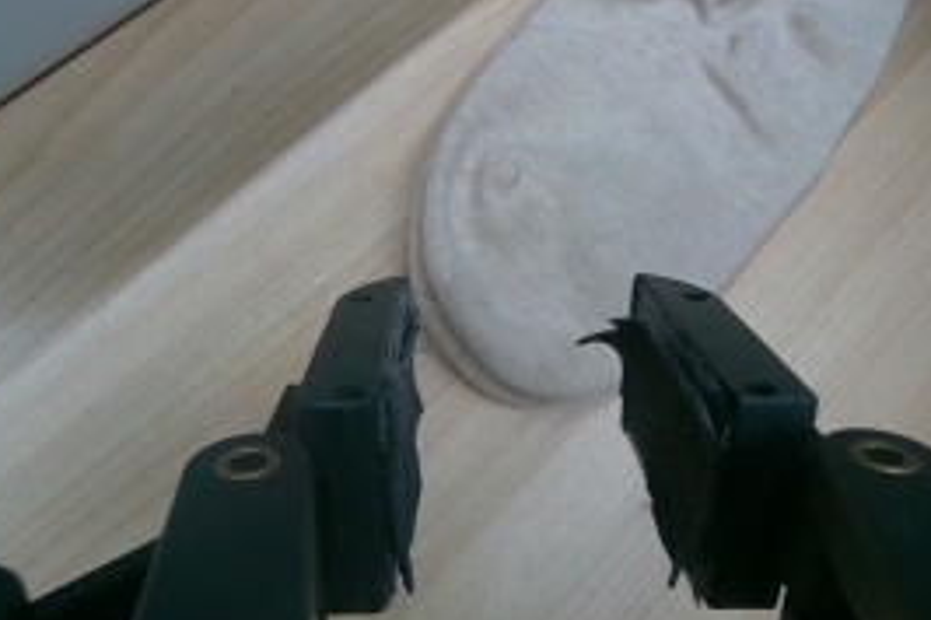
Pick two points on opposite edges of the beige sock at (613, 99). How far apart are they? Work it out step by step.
Real size ≈ 8.4 cm
Opposite edges: (522, 28), (776, 227)
Size in the image = √((776 − 522)² + (227 − 28)²) = 323 px
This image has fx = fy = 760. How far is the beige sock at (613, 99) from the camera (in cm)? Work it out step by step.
Distance from the camera = focal length × real size / size in the image = 760 × 8.4 / 323 = 19.8 cm
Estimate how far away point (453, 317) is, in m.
0.175
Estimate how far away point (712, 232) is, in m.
0.197
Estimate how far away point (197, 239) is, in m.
0.165
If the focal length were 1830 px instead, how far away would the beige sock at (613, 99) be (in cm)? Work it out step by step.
Distance from the camera = focal length × real size / size in the image = 1830 × 8.4 / 323 = 47.6 cm
